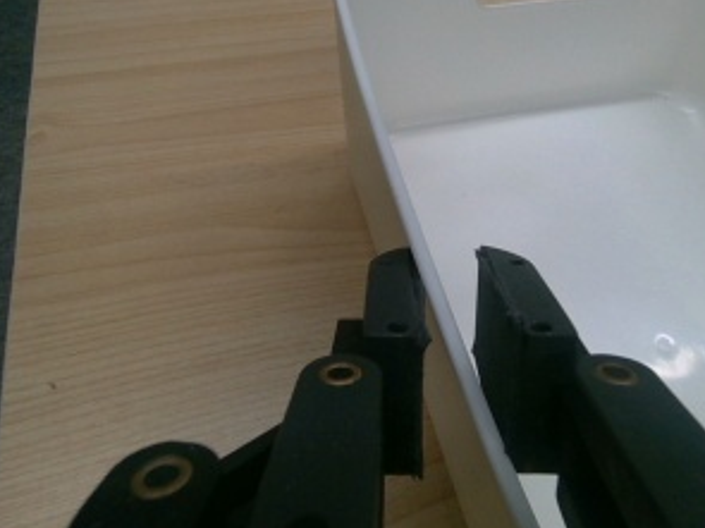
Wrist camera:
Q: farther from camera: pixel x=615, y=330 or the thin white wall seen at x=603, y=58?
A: The thin white wall seen at x=603, y=58
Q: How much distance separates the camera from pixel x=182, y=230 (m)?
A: 0.209 m
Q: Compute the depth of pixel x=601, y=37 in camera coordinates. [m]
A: 0.220 m
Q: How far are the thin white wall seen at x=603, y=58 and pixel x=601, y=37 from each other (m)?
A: 0.012 m
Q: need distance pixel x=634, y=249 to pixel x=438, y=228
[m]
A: 0.082 m
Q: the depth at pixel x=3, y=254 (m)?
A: 0.913 m
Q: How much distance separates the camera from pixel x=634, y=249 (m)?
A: 0.205 m
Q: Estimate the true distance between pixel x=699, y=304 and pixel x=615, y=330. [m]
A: 0.038 m
